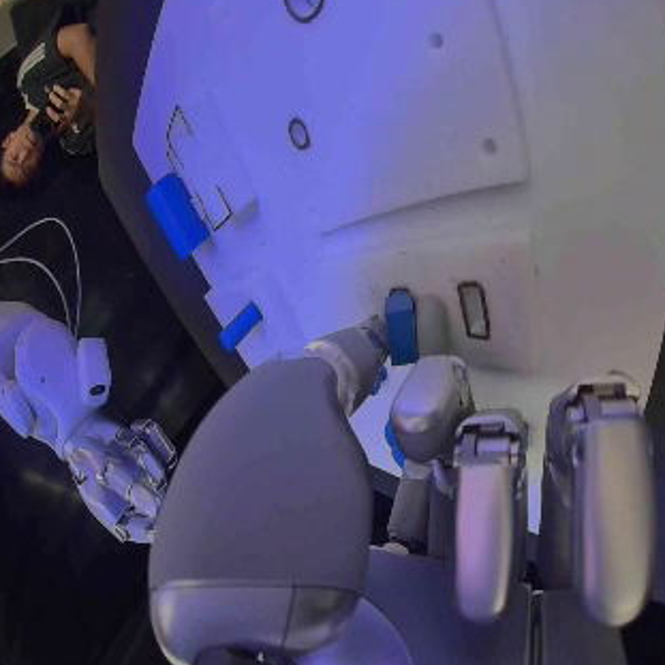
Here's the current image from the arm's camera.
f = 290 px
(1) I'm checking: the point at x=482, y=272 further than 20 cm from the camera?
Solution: no
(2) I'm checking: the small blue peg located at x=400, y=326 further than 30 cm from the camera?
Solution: no
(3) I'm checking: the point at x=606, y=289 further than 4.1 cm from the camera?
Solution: yes
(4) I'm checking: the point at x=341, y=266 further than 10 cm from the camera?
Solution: yes
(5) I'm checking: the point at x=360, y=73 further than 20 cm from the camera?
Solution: no
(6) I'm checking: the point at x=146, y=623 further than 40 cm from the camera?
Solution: yes
